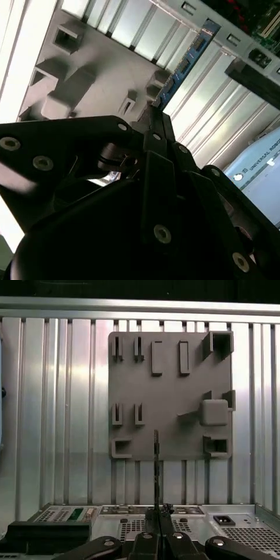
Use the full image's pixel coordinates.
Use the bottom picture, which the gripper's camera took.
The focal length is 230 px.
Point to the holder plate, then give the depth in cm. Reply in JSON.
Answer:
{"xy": [167, 391], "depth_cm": 39.0}

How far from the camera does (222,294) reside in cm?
125.8

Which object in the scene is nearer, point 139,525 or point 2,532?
point 139,525

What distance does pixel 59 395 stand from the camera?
0.39 metres

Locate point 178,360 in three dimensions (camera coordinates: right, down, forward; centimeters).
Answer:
(6.5, -10.0, 39.3)

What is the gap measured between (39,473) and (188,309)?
0.38 m

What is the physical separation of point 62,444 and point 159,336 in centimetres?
24.6

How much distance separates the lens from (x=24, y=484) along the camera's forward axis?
383 millimetres

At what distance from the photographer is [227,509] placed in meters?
0.38

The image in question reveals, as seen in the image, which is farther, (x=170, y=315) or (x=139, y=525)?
(x=170, y=315)

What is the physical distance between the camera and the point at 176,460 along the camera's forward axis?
0.39 metres

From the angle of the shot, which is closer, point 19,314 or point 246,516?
point 246,516

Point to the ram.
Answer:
(156, 456)

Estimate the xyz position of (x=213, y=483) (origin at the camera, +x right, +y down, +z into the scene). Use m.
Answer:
(0.126, 0.108, 0.391)

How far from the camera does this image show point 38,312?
397 millimetres

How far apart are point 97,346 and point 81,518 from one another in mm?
273

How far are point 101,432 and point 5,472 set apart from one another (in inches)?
6.80

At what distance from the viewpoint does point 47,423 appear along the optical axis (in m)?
0.39

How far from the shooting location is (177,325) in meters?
0.40
